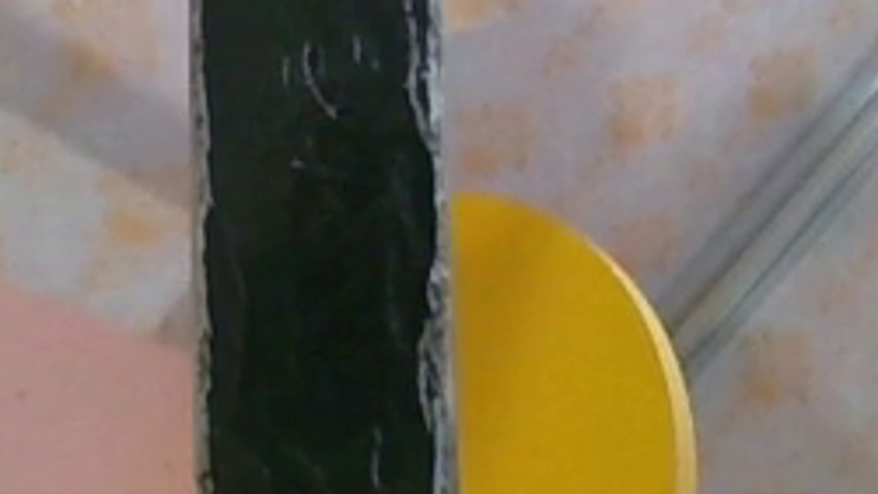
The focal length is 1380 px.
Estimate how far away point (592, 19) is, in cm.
71.1
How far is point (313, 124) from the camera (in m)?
0.067
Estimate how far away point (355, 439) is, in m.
0.065
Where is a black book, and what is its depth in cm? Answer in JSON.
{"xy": [327, 383], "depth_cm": 6.6}
